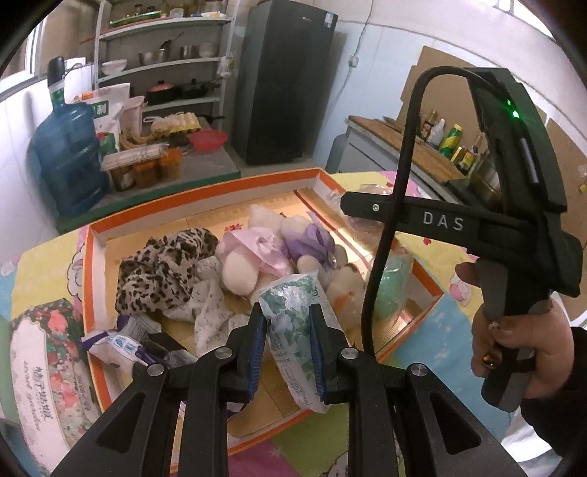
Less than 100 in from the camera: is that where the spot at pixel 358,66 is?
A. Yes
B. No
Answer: A. Yes
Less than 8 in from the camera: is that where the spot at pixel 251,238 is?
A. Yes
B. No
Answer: A. Yes
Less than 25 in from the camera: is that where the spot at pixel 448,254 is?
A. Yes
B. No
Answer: A. Yes
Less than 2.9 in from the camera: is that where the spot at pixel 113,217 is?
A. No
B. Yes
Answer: A. No
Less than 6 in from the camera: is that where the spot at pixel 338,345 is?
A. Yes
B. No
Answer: A. Yes
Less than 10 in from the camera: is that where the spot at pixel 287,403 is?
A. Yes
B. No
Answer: A. Yes
